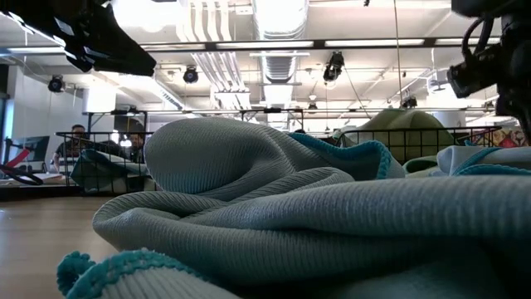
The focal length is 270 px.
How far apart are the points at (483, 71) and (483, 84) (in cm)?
3.3
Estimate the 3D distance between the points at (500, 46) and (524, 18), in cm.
3.4
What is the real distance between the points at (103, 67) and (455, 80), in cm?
45.8
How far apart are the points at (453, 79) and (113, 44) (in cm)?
41.6
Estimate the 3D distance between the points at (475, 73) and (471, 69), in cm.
1.3
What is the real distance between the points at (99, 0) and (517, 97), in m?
0.511
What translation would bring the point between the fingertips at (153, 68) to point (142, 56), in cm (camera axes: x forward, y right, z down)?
-3.0, -0.1, -0.7
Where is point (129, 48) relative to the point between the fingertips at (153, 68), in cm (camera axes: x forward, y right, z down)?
-4.1, -1.2, -1.2
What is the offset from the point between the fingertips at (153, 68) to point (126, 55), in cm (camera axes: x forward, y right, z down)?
-4.2, -1.5, -0.4
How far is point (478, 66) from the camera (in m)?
0.309
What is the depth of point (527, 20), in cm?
29.8
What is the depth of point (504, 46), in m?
0.305
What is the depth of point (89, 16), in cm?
29.1
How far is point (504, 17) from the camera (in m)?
0.324
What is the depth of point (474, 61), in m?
0.306
